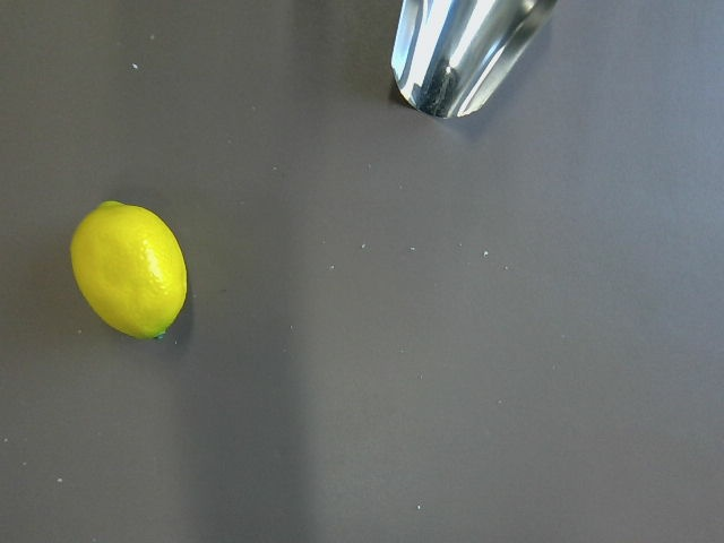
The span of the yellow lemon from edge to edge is 8.1cm.
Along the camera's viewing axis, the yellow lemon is 31.5cm out.
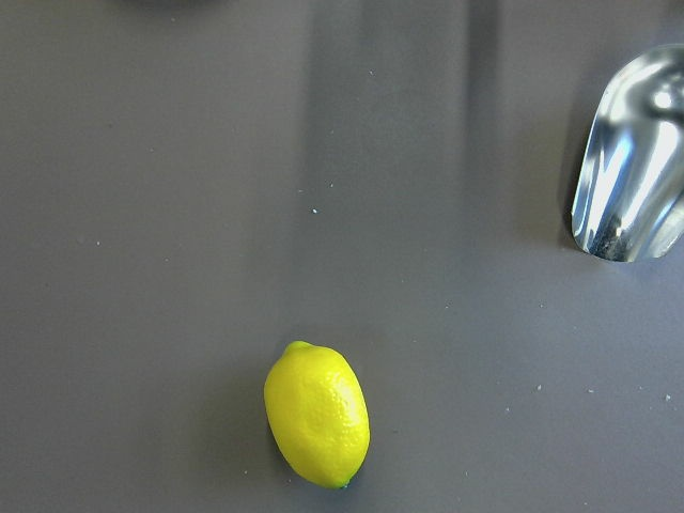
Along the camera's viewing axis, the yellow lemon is 29.2cm out.
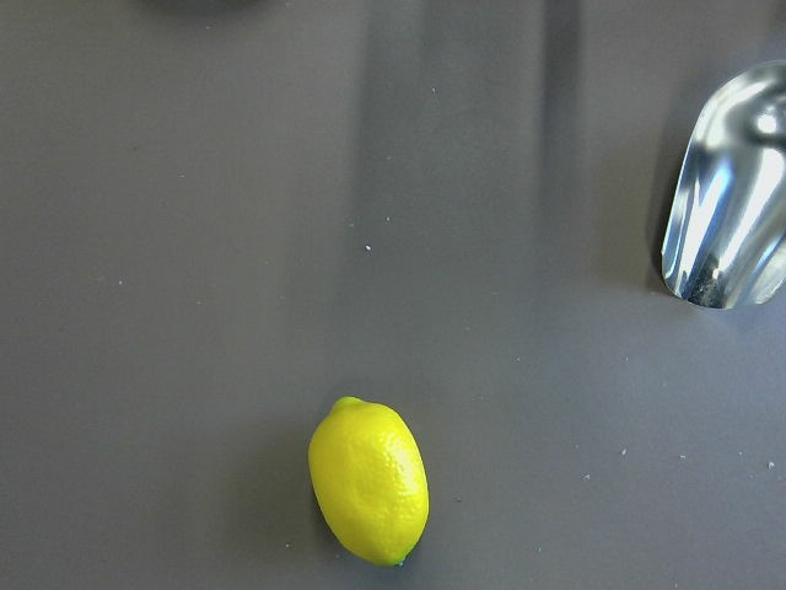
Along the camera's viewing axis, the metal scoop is 34.2cm out.
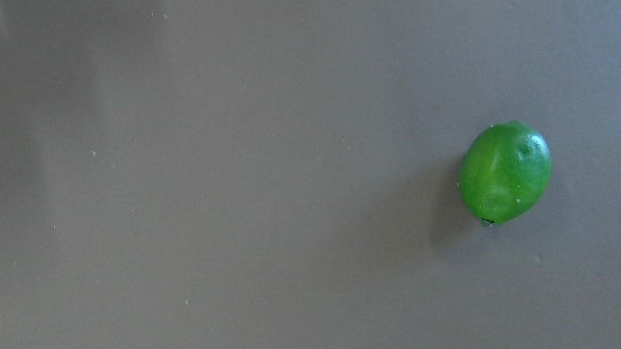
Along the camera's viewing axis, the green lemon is 33.5cm out.
